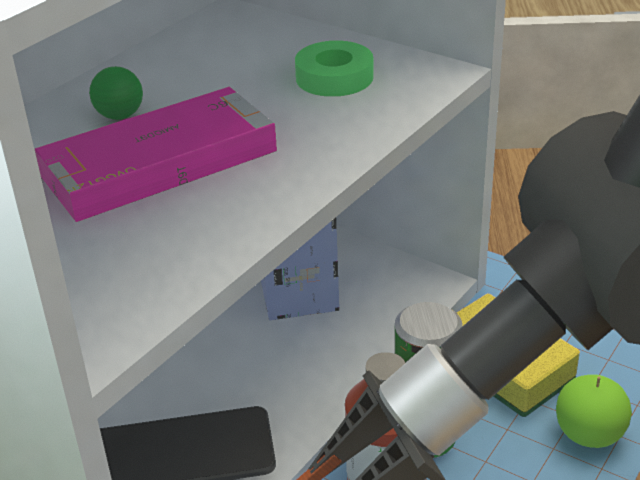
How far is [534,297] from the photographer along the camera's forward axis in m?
0.615

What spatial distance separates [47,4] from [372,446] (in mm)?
440

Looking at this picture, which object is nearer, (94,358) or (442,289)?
(94,358)

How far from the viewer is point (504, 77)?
4.252 ft

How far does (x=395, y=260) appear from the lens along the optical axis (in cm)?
107.3

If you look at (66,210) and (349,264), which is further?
(349,264)

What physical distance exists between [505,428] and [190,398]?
0.276m

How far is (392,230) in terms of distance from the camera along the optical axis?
1.079m

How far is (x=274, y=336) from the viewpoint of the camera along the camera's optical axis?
3.234ft

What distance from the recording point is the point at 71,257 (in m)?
0.708

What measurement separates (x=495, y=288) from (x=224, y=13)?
38.3 centimetres

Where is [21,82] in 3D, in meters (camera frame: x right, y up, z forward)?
(-0.249, 0.131, 0.872)

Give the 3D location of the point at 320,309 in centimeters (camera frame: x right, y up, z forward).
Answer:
(0.0, -6.7, 100.6)

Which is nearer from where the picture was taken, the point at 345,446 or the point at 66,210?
the point at 345,446

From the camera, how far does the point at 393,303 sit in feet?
3.340

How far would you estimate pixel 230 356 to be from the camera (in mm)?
966

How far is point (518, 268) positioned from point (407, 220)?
0.449 meters
